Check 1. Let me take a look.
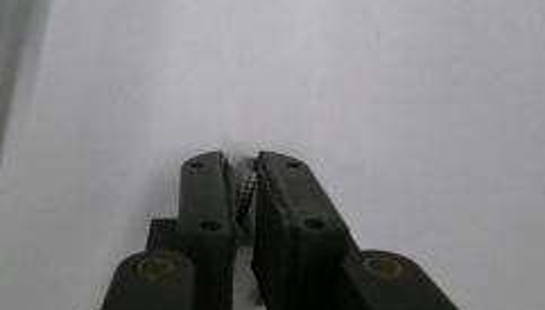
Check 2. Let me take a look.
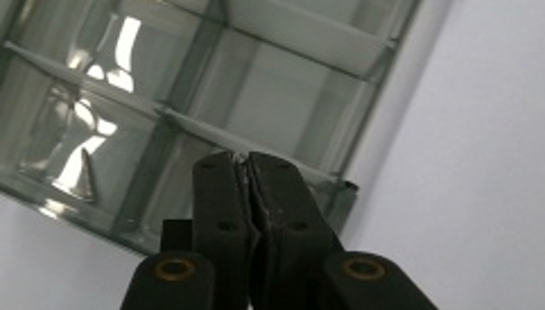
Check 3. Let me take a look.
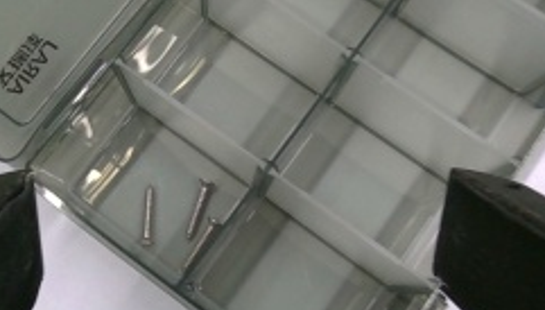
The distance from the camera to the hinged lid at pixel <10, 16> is 192 millimeters.
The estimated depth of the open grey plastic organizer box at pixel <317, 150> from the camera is 205 millimeters.
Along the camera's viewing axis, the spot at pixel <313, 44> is 180 millimeters out.
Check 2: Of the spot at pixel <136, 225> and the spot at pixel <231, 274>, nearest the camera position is the spot at pixel <231, 274>.
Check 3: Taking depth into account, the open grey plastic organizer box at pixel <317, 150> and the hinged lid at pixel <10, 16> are 136 millimeters apart.
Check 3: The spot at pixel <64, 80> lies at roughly 182 millimeters from the camera.
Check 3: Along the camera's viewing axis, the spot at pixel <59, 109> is 166 millimeters out.
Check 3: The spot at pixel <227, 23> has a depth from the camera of 207 millimeters.
